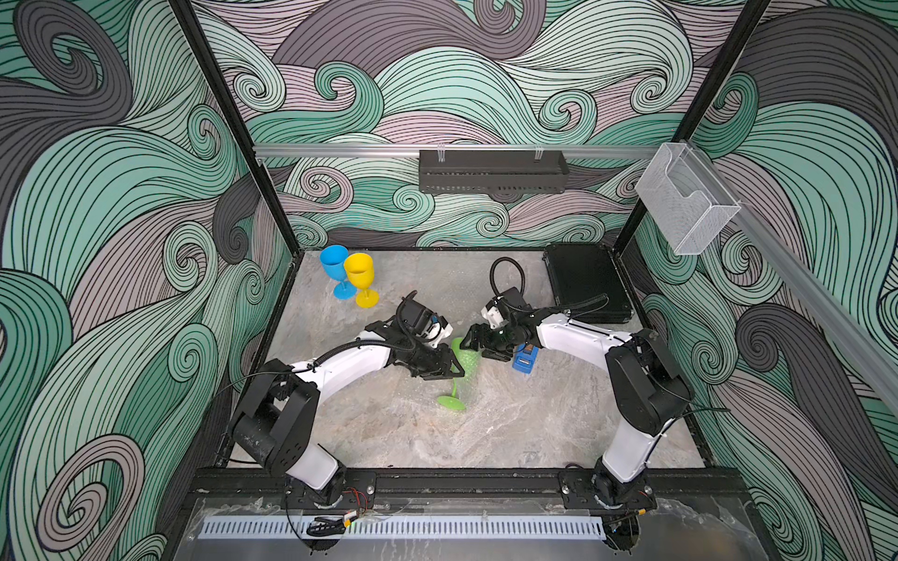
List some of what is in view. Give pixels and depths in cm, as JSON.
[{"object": "black base rail", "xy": [469, 482], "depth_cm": 76.4}, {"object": "blue plastic wine glass", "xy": [335, 257], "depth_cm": 101.7}, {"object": "black hard case", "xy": [599, 293], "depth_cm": 63.4}]
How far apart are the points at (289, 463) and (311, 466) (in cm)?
12.0
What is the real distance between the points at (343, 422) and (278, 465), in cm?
43.1
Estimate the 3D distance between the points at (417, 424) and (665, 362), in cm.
57.3
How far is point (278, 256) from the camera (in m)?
1.173
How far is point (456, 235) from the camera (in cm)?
124.2
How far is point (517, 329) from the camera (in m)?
0.710
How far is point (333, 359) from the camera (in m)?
0.526
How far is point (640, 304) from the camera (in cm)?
114.5
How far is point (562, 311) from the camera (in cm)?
101.2
